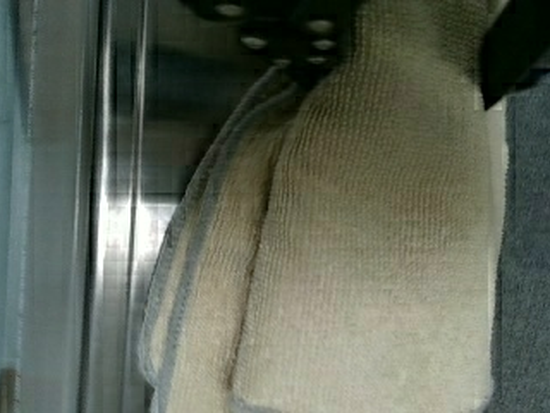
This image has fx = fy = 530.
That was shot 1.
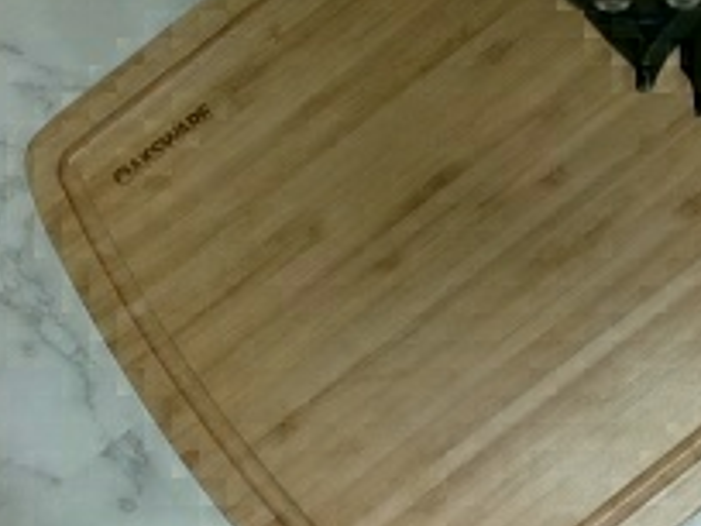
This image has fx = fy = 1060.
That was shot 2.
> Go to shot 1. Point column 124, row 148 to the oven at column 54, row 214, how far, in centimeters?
3.2
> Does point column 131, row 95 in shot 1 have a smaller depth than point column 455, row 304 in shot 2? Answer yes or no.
yes
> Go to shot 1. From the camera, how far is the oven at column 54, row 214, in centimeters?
17.4
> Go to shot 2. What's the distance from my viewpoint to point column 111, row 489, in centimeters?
46.8
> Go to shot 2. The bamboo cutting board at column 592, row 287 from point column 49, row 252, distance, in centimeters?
23.8
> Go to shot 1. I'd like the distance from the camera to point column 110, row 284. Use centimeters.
17.0
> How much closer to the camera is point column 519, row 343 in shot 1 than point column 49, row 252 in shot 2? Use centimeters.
13.7
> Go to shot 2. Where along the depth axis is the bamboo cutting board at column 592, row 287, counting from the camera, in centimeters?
42.8
